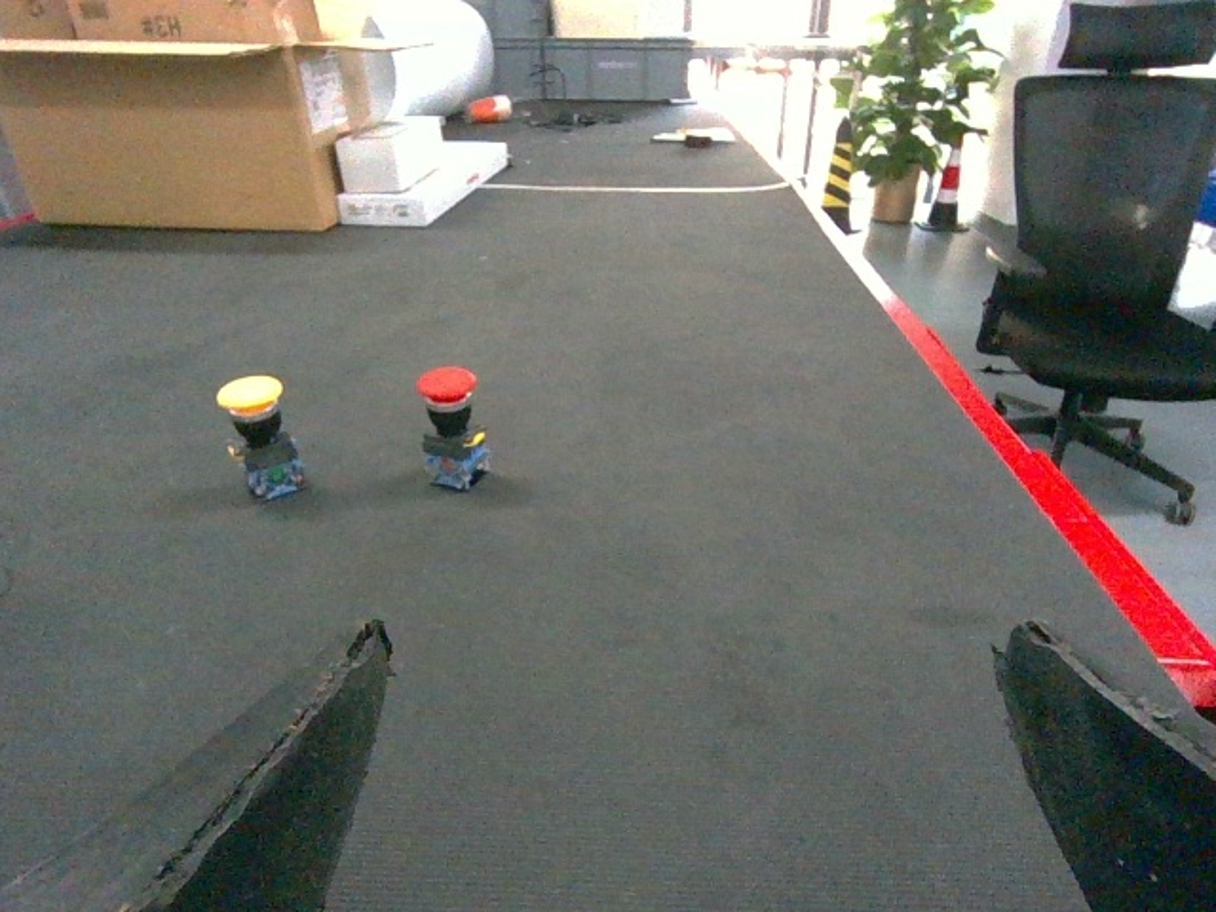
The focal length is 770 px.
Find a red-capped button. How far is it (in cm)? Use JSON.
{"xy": [445, 384], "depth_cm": 50.0}
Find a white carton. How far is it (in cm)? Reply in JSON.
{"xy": [470, 162], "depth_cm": 139.7}
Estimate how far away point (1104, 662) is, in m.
0.40
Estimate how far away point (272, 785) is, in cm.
7.2
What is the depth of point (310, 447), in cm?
58.5
